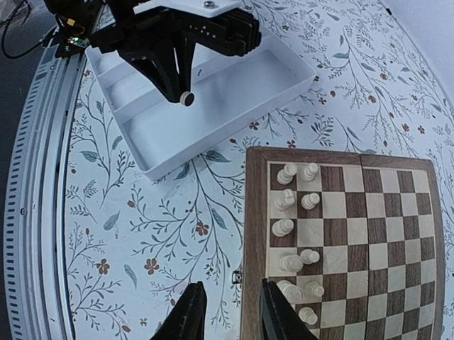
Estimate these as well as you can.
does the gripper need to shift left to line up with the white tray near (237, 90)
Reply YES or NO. NO
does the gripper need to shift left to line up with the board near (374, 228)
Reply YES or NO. NO
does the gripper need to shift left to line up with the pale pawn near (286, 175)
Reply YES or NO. NO
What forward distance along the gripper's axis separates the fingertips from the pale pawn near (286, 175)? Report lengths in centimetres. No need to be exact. For the fingertips to be even with the pale pawn near (286, 175), the arm must advance 16 centimetres.
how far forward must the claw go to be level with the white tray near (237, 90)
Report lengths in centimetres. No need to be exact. To be level with the white tray near (237, 90), the gripper must still advance 28 centimetres.
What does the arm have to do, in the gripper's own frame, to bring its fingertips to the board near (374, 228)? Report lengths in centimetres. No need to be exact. Using the gripper's own axes, the move from the fingertips to the board near (374, 228) is 17 centimetres right, 8 centimetres down and 13 centimetres forward.
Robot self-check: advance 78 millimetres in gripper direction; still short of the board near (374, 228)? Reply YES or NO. YES
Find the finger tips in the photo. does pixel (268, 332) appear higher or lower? In the photo, pixel (268, 332) appears lower than the finger tips.
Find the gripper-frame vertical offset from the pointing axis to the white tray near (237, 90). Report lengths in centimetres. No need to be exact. The up/down offset of the white tray near (237, 90) from the tool axis, in the gripper's frame, is 5 centimetres up.
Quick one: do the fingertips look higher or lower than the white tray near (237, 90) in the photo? The fingertips are lower in the photo.
